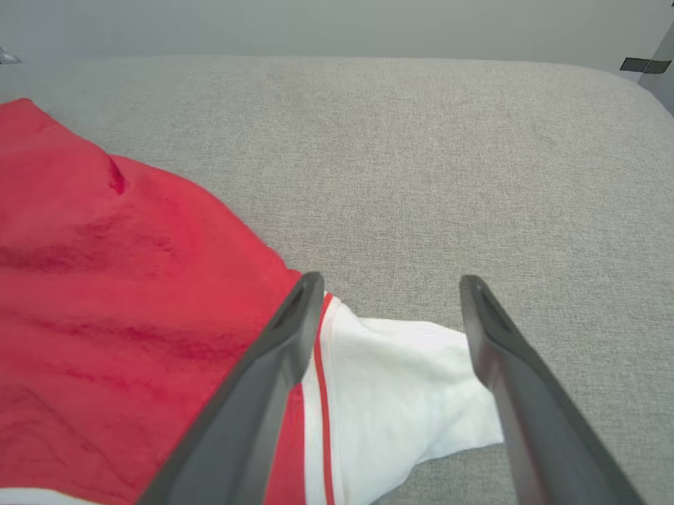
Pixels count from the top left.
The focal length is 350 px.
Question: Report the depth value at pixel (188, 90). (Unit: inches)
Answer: 13.7 inches

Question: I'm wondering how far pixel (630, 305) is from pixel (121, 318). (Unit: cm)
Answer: 30.0 centimetres

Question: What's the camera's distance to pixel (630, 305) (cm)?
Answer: 18.9 centimetres

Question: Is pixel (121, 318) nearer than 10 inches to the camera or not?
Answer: Yes

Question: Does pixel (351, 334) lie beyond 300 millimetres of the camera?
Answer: No

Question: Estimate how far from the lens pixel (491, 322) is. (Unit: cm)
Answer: 8.2 centimetres

